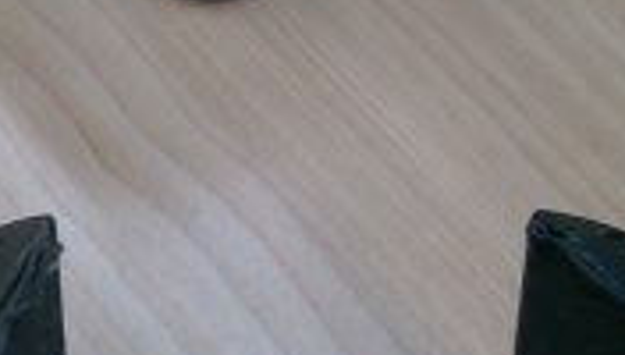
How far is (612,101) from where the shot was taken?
0.834ft

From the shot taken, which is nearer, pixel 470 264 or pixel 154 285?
pixel 154 285

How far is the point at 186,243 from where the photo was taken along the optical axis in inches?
7.08

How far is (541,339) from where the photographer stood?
0.097 meters

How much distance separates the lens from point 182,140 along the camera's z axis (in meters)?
0.195

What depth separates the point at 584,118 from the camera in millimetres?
246

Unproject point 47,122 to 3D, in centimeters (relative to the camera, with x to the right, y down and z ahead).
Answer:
(-6.5, -1.4, 18.4)

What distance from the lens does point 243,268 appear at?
0.181 meters

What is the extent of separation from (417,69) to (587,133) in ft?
0.183

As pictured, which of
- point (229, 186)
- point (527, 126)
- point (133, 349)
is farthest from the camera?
point (527, 126)

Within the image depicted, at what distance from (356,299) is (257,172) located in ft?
0.133

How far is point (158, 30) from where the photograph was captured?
21.2 centimetres

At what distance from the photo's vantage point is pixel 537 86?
9.74 inches

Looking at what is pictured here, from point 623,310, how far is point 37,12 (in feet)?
0.556

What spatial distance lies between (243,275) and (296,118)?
0.165ft

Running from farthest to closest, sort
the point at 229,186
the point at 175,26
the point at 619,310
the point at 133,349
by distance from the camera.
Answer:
the point at 175,26
the point at 229,186
the point at 133,349
the point at 619,310

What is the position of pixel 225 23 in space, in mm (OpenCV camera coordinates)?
(-25, -44, 221)

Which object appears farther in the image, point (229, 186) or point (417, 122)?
point (417, 122)

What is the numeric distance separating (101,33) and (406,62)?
0.090 meters

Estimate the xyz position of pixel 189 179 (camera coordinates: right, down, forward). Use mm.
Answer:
(-31, 0, 189)

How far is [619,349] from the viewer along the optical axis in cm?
8.2

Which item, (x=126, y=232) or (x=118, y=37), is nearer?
(x=126, y=232)

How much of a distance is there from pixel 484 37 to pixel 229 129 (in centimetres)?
9.6
